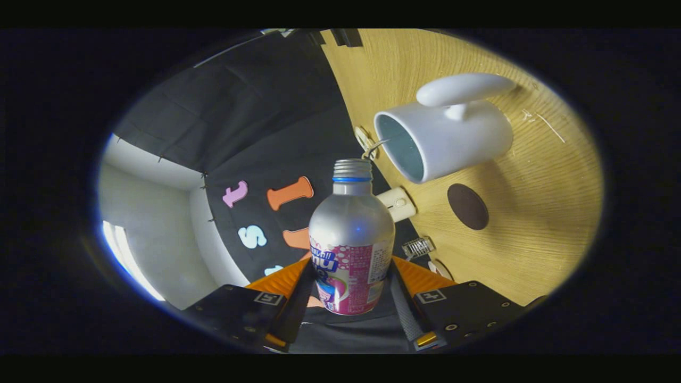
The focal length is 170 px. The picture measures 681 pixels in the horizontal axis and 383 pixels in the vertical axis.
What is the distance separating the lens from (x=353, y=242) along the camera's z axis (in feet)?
0.316

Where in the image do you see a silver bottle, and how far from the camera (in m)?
(351,234), 0.097 m

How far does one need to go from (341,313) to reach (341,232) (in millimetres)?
87

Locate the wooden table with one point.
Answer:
[542, 213]

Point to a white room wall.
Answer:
(154,223)

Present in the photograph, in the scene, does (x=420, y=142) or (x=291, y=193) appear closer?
(x=420, y=142)

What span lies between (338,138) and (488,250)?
732mm

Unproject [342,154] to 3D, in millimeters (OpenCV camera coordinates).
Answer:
(-6, -224, 750)

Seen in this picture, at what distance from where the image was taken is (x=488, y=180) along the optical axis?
13.6 cm

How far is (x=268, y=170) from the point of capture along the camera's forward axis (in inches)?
31.00

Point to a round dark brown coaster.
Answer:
(467,206)

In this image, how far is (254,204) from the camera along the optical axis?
80.4cm

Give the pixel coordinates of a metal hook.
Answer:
(370, 144)

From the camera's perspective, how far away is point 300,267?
0.379 ft

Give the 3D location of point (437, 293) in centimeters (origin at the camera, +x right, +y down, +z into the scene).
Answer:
(4.7, 5.5, 6.6)

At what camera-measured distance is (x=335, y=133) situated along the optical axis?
743 millimetres

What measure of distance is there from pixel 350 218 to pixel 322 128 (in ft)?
2.498

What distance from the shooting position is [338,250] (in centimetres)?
9.8

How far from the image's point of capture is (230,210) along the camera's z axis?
82.4 centimetres

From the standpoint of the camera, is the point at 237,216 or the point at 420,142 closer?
the point at 420,142

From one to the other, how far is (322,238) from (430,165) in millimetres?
83

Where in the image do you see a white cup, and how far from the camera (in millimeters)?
(444, 135), 83 millimeters

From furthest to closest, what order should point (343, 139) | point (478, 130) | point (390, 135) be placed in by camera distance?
point (343, 139) > point (390, 135) > point (478, 130)
